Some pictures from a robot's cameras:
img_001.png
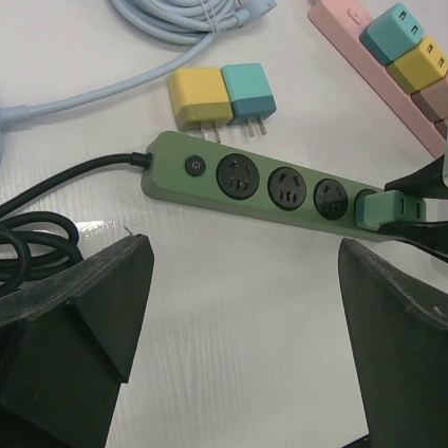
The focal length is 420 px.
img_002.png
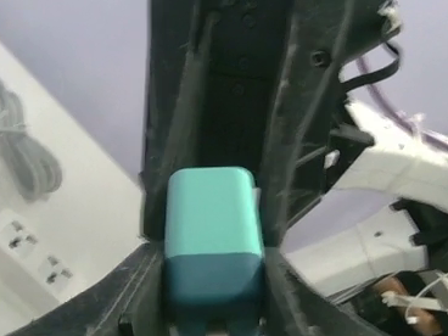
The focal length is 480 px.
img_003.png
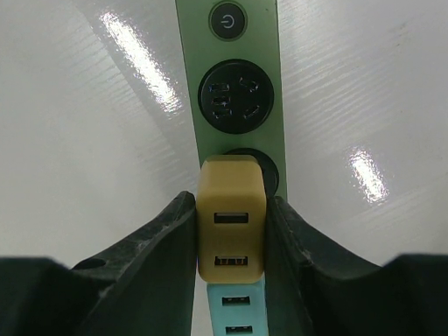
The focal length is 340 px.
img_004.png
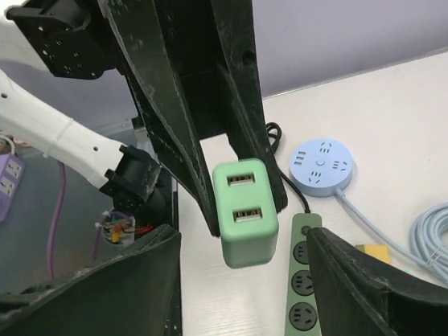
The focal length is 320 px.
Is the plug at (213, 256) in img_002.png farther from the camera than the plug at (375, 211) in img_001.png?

No.

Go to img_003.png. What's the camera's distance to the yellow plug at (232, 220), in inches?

4.9

